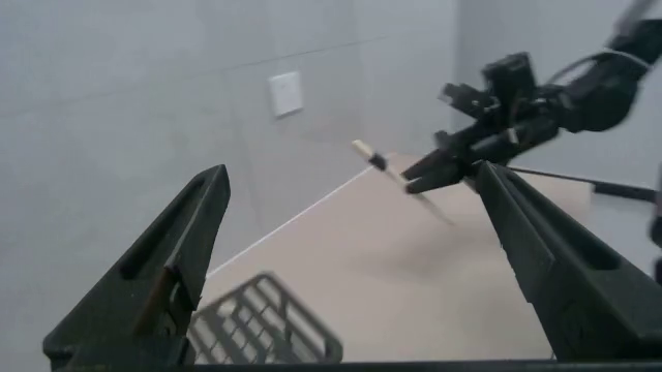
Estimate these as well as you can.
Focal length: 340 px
**Question:** what is distance between the spot at pixel 472,270 and the spot at pixel 432,269
[A] 7.6 centimetres [B] 4.5 centimetres [C] 22.3 centimetres [D] 13.0 centimetres
**Answer:** [A] 7.6 centimetres

**Question:** Along the viewing direction, how far away is the spot at pixel 432,269?
[A] 67.5 centimetres [B] 128.2 centimetres
**Answer:** [A] 67.5 centimetres

**Question:** Estimate the true distance between the spot at pixel 351,195 and the spot at pixel 385,188.
[A] 7.0 centimetres [B] 17.9 centimetres [C] 11.2 centimetres
**Answer:** [C] 11.2 centimetres

**Question:** How far from the spot at pixel 99,329 is the spot at pixel 88,321?
**Answer:** 0.4 centimetres

**Question:** Guess how far the spot at pixel 472,270 is from the lens.
[A] 101.9 centimetres [B] 66.6 centimetres
**Answer:** [B] 66.6 centimetres

**Question:** Does the spot at pixel 99,329 lie farther from the camera than the spot at pixel 351,195?
[A] No [B] Yes
**Answer:** [A] No

**Question:** Check whether the spot at pixel 385,188 lies at a greater depth than the spot at pixel 88,321.
[A] Yes [B] No
**Answer:** [A] Yes

**Question:** Guess how far the spot at pixel 292,220 is from the lens.
[A] 194.4 centimetres [B] 89.3 centimetres
**Answer:** [B] 89.3 centimetres

